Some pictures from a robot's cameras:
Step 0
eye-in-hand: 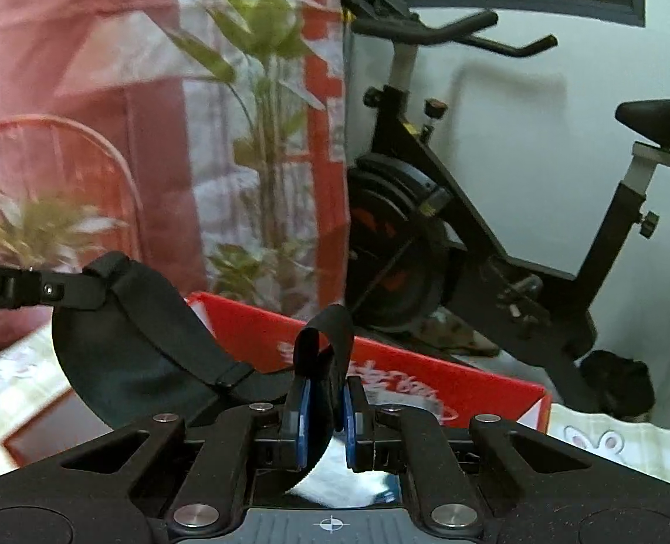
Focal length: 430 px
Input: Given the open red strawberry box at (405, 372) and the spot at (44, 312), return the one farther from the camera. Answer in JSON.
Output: {"answer": "spot at (44, 312)"}
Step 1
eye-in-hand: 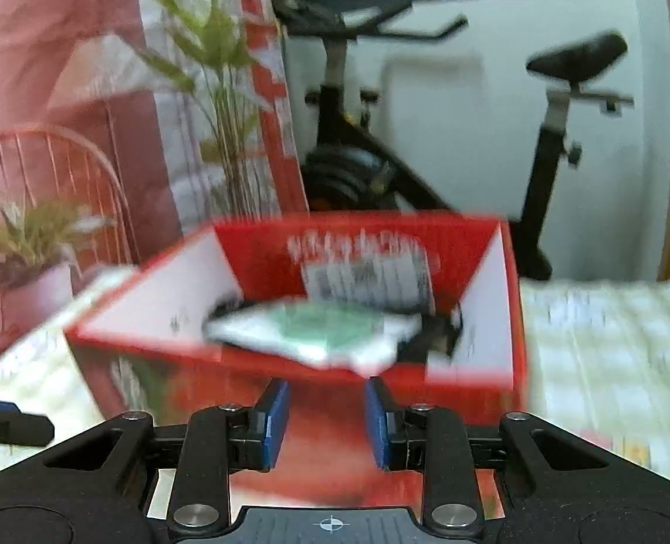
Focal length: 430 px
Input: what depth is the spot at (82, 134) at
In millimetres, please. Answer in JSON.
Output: {"answer_mm": 650}
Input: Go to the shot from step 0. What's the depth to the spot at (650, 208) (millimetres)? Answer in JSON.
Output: {"answer_mm": 890}
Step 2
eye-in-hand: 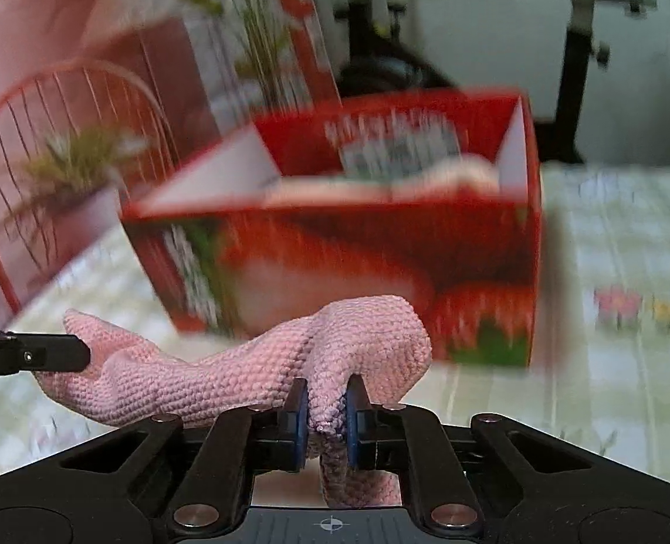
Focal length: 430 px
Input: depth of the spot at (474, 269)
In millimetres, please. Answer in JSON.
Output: {"answer_mm": 234}
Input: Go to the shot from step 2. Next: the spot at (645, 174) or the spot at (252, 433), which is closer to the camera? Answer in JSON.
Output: {"answer": "spot at (252, 433)"}
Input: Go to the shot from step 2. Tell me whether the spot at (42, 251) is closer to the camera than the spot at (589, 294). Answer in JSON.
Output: {"answer": false}
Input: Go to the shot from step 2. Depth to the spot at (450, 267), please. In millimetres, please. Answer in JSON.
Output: {"answer_mm": 240}
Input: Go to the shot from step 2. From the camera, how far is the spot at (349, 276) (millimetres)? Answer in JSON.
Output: {"answer_mm": 271}
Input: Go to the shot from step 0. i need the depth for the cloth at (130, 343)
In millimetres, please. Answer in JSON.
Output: {"answer_mm": 238}
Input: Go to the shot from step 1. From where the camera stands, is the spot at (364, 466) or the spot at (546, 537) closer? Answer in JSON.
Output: {"answer": "spot at (546, 537)"}
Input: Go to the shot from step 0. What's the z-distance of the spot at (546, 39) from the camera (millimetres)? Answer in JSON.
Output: {"answer_mm": 849}
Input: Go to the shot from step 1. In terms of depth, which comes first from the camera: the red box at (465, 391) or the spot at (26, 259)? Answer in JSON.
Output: {"answer": "red box at (465, 391)"}
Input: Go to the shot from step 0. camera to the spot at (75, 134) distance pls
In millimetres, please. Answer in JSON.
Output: {"answer_mm": 565}
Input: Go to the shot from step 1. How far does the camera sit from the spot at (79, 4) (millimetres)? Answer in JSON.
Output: {"answer_mm": 574}
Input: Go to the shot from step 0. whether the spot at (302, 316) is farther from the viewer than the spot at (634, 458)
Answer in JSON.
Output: {"answer": true}
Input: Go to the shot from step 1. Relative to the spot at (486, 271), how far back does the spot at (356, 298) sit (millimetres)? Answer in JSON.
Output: {"answer_mm": 93}
